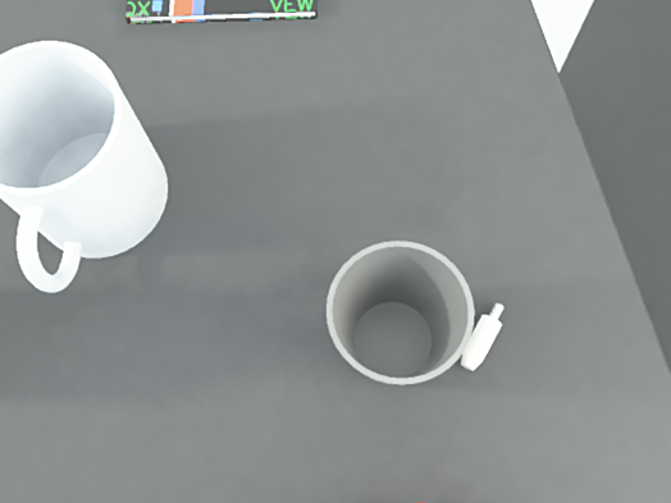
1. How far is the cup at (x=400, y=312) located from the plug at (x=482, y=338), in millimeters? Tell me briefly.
approx 50mm
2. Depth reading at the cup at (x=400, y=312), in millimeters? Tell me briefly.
Around 487mm.
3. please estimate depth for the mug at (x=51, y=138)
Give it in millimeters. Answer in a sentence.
Its depth is about 508mm.
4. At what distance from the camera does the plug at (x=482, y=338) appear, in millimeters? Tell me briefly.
About 473mm.
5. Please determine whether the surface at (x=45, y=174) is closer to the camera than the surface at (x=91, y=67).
no
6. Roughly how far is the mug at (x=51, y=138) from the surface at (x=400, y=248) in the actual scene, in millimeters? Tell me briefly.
Just about 245mm.
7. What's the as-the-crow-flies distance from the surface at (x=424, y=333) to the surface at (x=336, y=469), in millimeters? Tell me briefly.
Best guess: 95mm.
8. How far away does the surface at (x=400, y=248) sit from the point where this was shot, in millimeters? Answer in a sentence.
Its depth is about 422mm.
